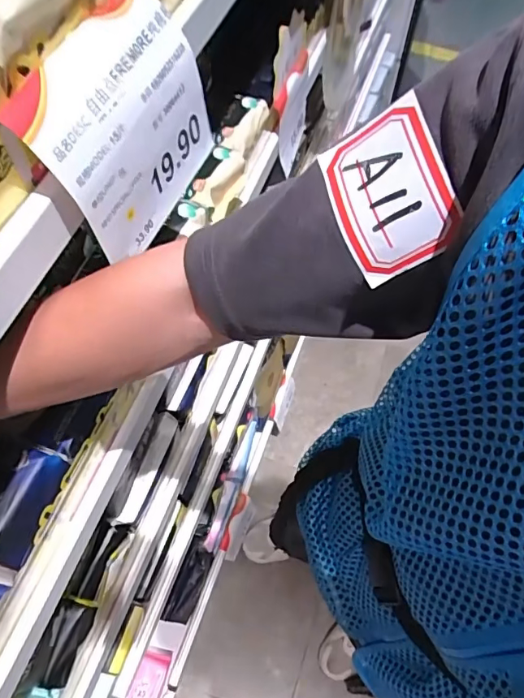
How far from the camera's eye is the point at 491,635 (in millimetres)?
274

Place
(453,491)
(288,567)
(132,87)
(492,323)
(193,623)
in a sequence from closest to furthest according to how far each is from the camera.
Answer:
(492,323)
(453,491)
(132,87)
(193,623)
(288,567)

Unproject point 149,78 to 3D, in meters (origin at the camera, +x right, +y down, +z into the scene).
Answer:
(-0.065, -0.157, 0.296)

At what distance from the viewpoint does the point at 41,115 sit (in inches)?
9.70

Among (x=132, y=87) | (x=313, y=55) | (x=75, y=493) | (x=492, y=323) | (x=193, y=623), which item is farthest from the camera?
(x=193, y=623)

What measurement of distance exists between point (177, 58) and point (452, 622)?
40.7 centimetres

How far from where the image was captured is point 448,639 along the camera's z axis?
0.30 meters

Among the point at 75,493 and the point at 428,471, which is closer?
the point at 428,471

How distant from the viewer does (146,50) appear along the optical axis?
29.4 centimetres

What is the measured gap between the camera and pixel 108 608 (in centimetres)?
59.7

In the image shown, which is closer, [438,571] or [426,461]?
[426,461]

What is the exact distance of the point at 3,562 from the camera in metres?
0.35

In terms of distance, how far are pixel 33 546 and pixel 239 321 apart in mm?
263

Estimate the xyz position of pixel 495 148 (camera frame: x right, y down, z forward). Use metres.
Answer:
(0.087, -0.073, 0.178)

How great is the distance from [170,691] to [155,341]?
3.496ft

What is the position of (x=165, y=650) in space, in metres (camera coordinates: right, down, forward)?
(-0.226, 0.708, 1.048)

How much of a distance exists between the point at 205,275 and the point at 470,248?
13.9cm

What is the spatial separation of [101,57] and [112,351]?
0.522 ft

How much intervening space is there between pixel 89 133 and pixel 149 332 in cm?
10.8

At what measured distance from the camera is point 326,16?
0.79m

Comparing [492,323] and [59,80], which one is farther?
[59,80]

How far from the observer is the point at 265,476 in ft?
4.62

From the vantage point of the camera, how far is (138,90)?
290mm
